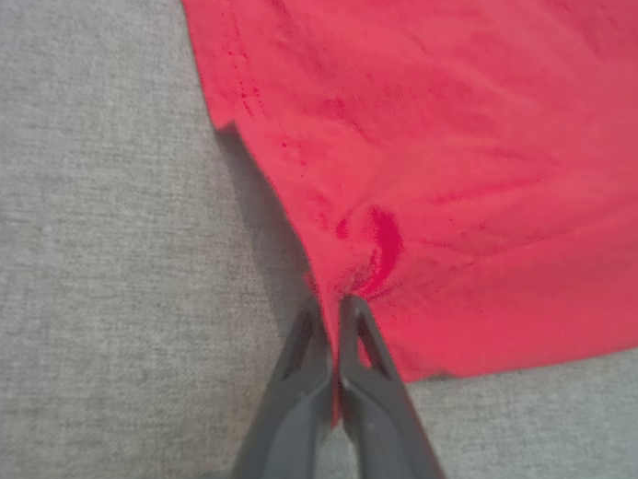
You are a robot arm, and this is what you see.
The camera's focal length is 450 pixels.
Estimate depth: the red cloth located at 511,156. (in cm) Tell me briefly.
About 14.6 centimeters from the camera.
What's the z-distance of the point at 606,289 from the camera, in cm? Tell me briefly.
Maybe 14.8 centimeters.
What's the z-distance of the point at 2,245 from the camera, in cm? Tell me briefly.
The point at 2,245 sits about 11.2 centimeters away.
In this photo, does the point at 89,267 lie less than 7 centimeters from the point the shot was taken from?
nope
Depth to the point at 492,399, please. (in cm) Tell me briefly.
About 13.0 centimeters from the camera.
